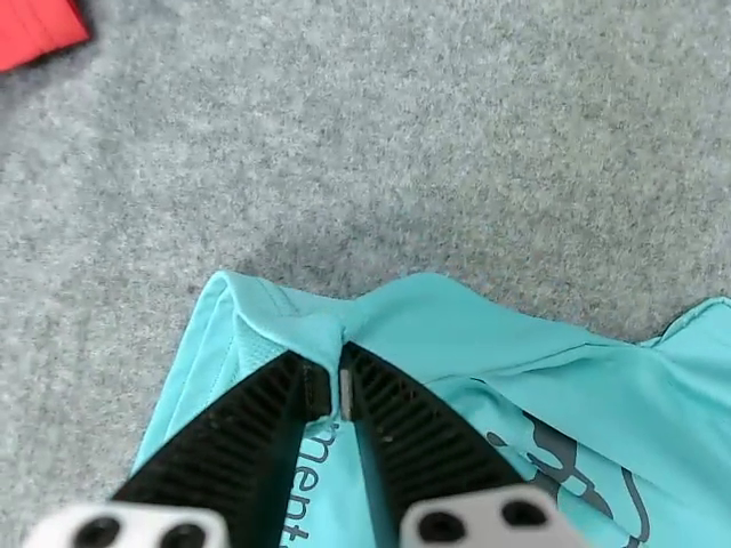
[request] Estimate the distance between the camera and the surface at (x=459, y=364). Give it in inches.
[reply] 8.1 in.
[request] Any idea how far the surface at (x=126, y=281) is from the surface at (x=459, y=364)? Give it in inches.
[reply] 5.6 in.
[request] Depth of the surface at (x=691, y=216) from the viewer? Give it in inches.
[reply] 9.4 in.
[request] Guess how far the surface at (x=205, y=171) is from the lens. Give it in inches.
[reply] 8.6 in.
